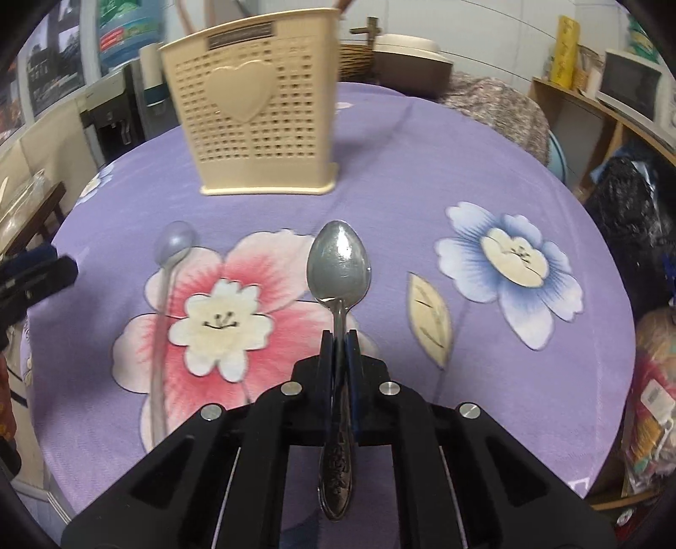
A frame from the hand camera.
[request] So how far away from us is the spot at pixel <316, 164> in this picture?
(1) 36 cm
(2) 20 cm
[reply] 2
[request] Who's closer to the camera, the spot at pixel <307, 338> or the spot at pixel <222, 198>?
(1) the spot at pixel <222, 198>
(2) the spot at pixel <307, 338>
[reply] 2
[request] How far is the spot at pixel <256, 82> to the spot at pixel <222, 198>?
(1) 11 cm
(2) 7 cm
(3) 4 cm
(4) 2 cm
[reply] 1
[request] I'd like to know how much farther the spot at pixel <370, 129> is than the spot at pixel <256, 82> from where the camera is.
(1) 19 cm
(2) 10 cm
[reply] 1
[request] What depth does the camera see the spot at pixel <369, 478> at?
(1) 14 cm
(2) 9 cm
(3) 23 cm
[reply] 2
